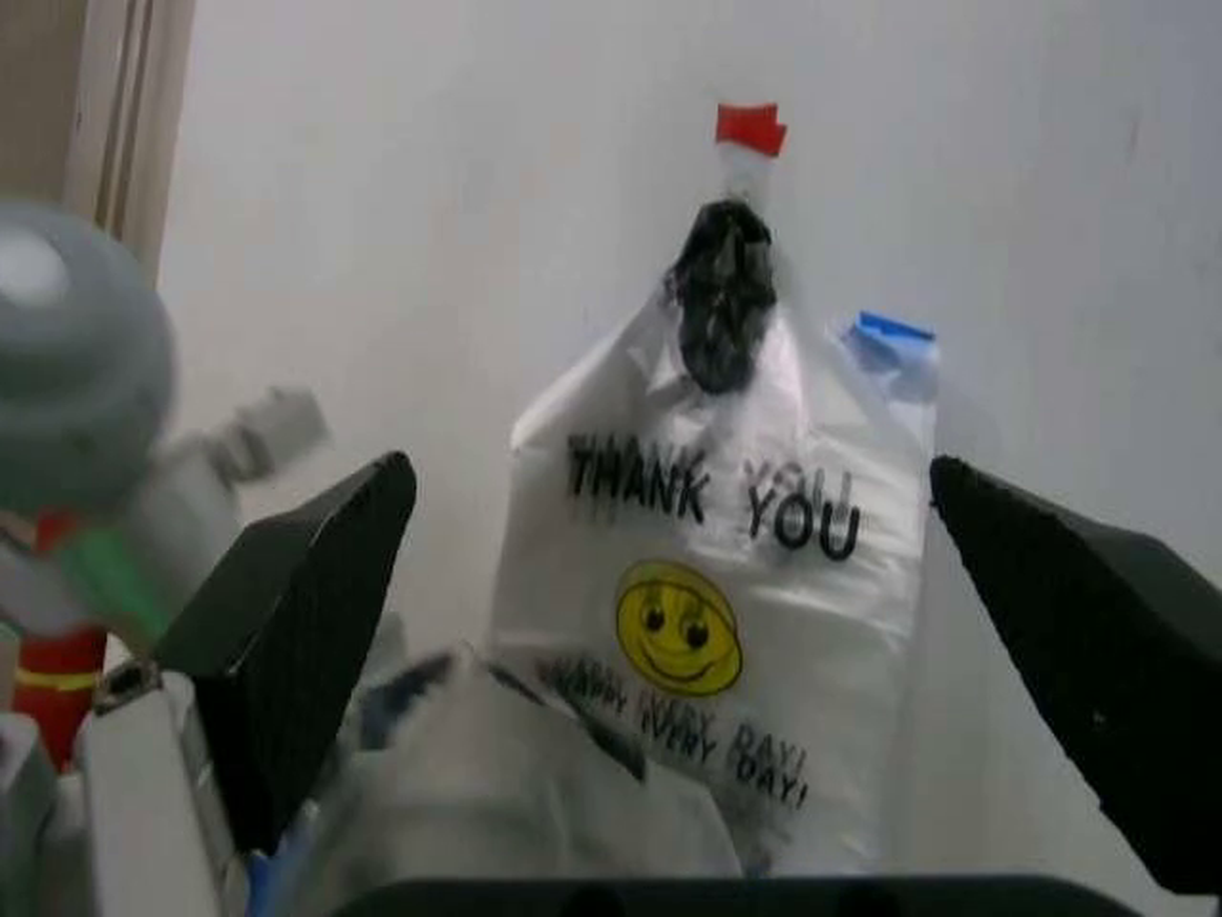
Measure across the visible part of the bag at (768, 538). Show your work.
True size ≈ 28.4 cm
Endpoints: (510, 508), (921, 557)
Size in the image = sqrt((921 - 510)^2 + (557 - 508)^2) = 414 px
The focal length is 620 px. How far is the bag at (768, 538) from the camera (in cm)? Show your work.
Depth = focal length * true size / size in the image = 620 * 28.4 / 414 = 42.5 cm
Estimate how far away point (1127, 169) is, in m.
0.41
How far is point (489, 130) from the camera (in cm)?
62.2
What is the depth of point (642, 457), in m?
0.50
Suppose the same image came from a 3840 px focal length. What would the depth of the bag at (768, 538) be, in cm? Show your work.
Depth = focal length * true size / size in the image = 3840 * 28.4 / 414 = 263.4 cm
